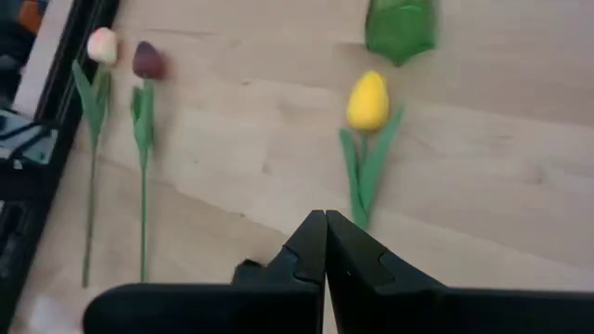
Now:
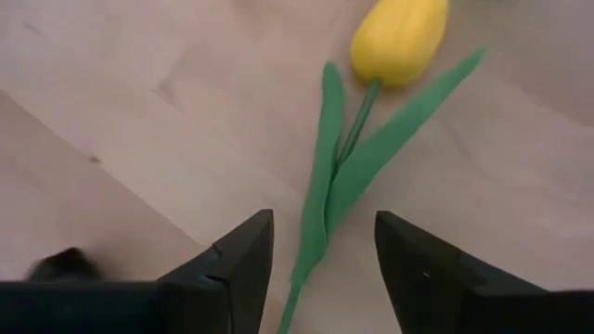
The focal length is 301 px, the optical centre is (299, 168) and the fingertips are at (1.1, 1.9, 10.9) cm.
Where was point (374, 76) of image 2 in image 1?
[362, 129]
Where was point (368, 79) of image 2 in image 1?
[360, 129]
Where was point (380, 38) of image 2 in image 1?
[355, 113]
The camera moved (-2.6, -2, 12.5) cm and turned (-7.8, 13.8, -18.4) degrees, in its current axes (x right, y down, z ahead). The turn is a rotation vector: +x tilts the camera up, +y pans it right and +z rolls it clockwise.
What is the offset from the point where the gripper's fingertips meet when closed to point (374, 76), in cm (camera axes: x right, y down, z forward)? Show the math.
Match in image 1: (362, 129)
Lens distortion: small
With the camera's turn undone = (362, 129) rotated by (7.8, -13.8, 18.4) degrees = (306, 99)
Parallax in x = 306 - 374 = -68 px
Pixels from centre = 306 - 299 = 7 px
Depth = (focal length * move right - pixels from centre * move ahead) / parallax = (301 * (-2.6) - 7 * 12.5) / (-68) = (-782.6 - 87.5) / (-68) = -870.1 / (-68) = 12.8 cm
Right of the camera = (x - centre x) * depth / focal length = (374 - 299) * 12.8 / 301 = 3.2 cm
Down from the camera = (y - centre y) * depth / focal length = (76 - 168) * 12.8 / 301 = -3.9 cm
Offset = (right, down, depth) - fingertips = (3.2, -3.9, 12.8) - (1.1, 1.9, 10.9) = (2.1, -5.8, 1.9) cm
Between the fingers? no
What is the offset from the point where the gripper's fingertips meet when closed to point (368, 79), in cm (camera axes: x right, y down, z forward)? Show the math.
Match in image 1: (360, 129)
Lens distortion: small
With the camera's turn undone = (360, 129) rotated by (7.8, -13.8, 18.4) degrees = (304, 98)
Parallax in x = 304 - 368 = -64 px
Pixels from centre = 304 - 299 = 5 px
Depth = (focal length * move right - pixels from centre * move ahead) / parallax = (301 * (-2.6) - 5 * 12.5) / (-64) = (-782.6 - 62.5) / (-64) = -845.1 / (-64) = 13.2 cm
Right of the camera = (x - centre x) * depth / focal length = (368 - 299) * 13.2 / 301 = 3.0 cm
Down from the camera = (y - centre y) * depth / focal length = (79 - 168) * 13.2 / 301 = -3.9 cm
Offset = (right, down, depth) - fingertips = (3.0, -3.9, 13.2) - (1.1, 1.9, 10.9) = (1.9, -5.8, 2.3) cm
Between the fingers? no
